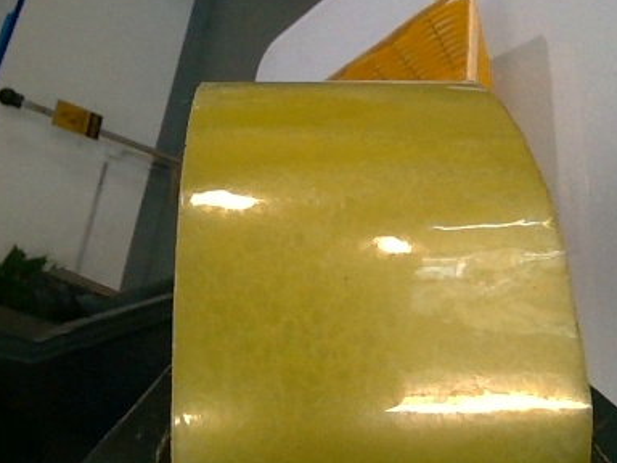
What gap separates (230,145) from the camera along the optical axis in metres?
0.082

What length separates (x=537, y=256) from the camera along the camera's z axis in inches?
2.97

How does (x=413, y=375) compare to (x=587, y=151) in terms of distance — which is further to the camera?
(x=587, y=151)

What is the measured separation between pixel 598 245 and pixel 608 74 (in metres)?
0.127

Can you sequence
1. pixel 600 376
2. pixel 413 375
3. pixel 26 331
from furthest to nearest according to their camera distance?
pixel 600 376 > pixel 26 331 > pixel 413 375

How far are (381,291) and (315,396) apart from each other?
0.045ft

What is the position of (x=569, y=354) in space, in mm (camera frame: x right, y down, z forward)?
(29, 14, 72)

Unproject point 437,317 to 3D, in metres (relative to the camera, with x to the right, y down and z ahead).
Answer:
(0.015, 0.010, 0.072)

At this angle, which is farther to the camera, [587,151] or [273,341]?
[587,151]

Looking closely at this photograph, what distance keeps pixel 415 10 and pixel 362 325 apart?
25.93 inches

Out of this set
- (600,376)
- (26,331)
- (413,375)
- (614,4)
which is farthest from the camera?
(614,4)

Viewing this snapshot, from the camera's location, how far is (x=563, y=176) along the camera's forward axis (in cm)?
45.2

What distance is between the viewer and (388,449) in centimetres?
6.8

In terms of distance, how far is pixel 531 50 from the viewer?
51.1 cm

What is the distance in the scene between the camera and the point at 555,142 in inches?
18.38

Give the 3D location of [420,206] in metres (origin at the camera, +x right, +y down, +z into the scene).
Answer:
(0.014, -0.003, 0.078)

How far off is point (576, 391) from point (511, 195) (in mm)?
24

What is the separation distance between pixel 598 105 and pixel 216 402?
0.447m

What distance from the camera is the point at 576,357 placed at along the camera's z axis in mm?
72

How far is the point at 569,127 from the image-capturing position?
0.460 meters

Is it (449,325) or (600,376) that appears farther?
(600,376)

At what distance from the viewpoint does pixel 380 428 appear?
69mm

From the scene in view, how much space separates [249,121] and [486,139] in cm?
3.2
